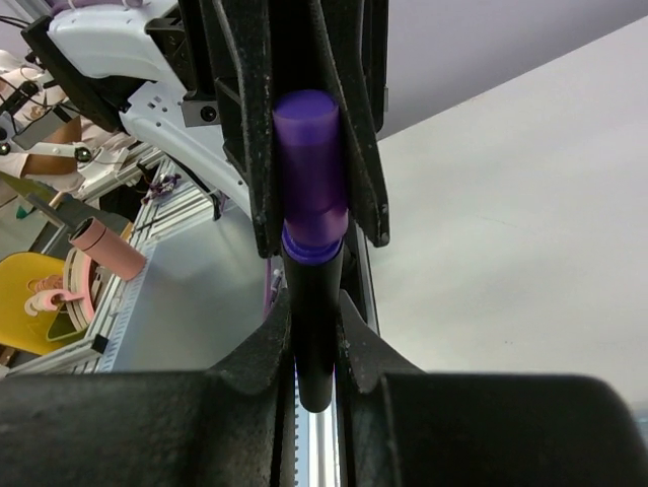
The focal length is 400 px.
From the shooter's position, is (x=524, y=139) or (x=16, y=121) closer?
(x=524, y=139)

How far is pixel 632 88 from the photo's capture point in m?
0.491

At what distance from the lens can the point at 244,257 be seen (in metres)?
0.670

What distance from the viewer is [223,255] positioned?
70.8 centimetres

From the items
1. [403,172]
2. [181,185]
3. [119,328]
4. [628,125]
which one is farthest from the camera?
[181,185]

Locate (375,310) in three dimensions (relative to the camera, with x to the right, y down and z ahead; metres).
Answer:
(0.062, 0.081, 0.475)

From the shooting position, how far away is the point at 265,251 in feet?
0.274

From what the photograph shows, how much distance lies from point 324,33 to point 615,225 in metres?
0.424

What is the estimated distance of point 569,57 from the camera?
0.587 m

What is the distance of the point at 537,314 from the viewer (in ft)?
1.239

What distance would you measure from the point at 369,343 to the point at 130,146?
4.816 feet

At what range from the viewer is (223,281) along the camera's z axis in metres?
0.658

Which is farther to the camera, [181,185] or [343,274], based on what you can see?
[181,185]

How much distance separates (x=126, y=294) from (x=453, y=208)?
2.126 ft

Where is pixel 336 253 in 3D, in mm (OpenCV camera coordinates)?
(3, 3, 103)

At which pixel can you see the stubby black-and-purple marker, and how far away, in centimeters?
(314,316), 11.3 centimeters

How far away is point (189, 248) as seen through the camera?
0.783 m

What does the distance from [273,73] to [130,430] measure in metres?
0.080
